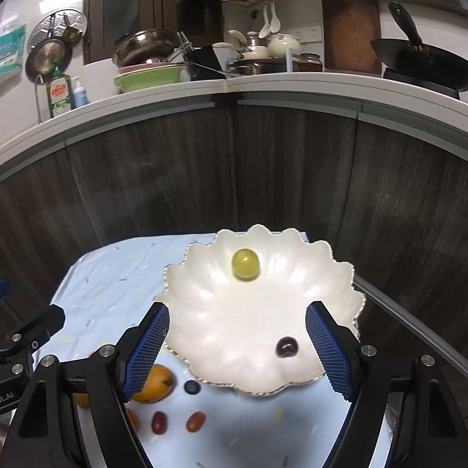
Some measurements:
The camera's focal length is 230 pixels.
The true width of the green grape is five centimetres.
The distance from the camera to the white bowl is thirty-two centimetres.
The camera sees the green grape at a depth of thirty-seven centimetres.
